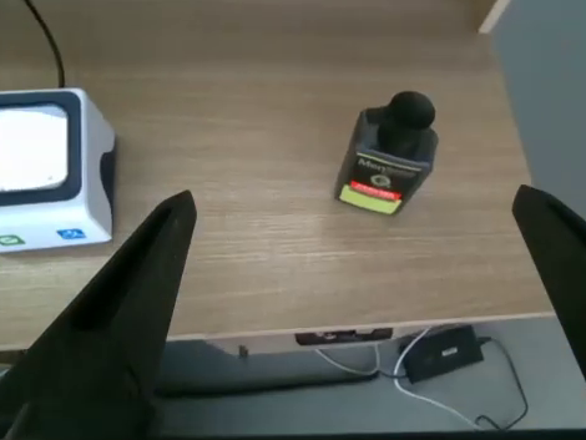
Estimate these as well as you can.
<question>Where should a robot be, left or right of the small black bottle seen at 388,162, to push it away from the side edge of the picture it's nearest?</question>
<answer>Right</answer>
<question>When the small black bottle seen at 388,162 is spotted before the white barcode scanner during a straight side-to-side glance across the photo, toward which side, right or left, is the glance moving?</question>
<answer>Left</answer>
